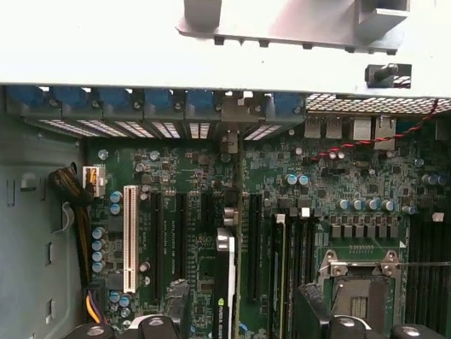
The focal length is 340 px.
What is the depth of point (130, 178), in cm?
27.7
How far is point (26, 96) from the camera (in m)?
0.16
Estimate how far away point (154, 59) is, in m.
0.13
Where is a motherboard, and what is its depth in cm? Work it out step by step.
Pixel: (278, 215)
Edge pixels: (92, 266), (409, 246)
Size in the image = sqrt((409 - 92)^2 + (266 - 246)^2) = 318 px
Actual size: about 27.3 cm
Depth = focal length * actual size / size in the image = 340 * 27.3 / 318 = 29.2 cm
